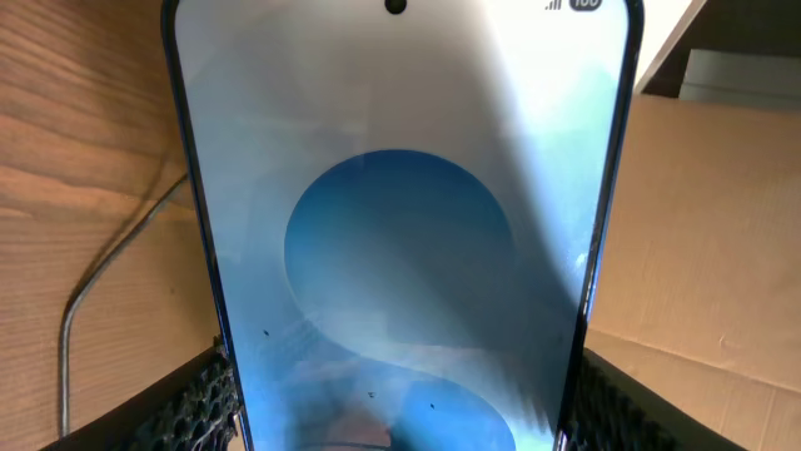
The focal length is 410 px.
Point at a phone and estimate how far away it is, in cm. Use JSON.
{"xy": [402, 124], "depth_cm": 6.7}
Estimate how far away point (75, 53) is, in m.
0.222
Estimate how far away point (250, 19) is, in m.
0.062
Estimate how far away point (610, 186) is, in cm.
7.0
